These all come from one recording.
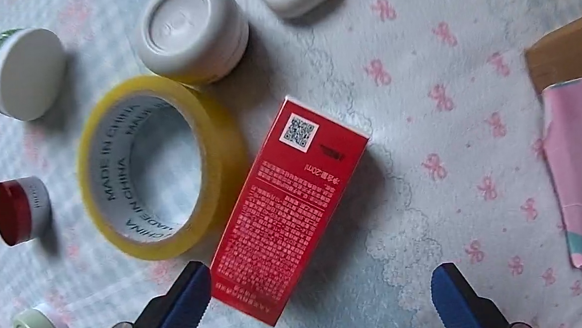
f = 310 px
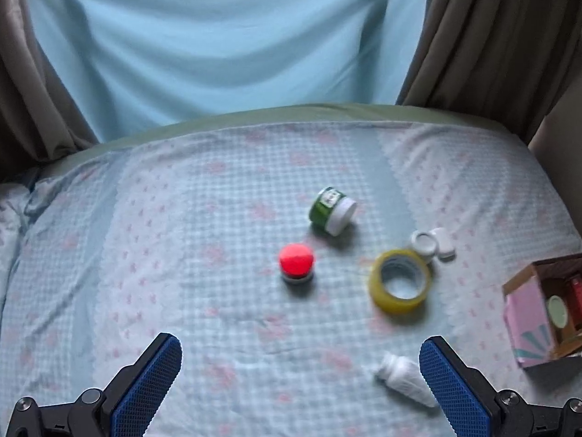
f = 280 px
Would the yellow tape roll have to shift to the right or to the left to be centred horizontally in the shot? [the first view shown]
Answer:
right
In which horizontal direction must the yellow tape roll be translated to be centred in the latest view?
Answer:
left
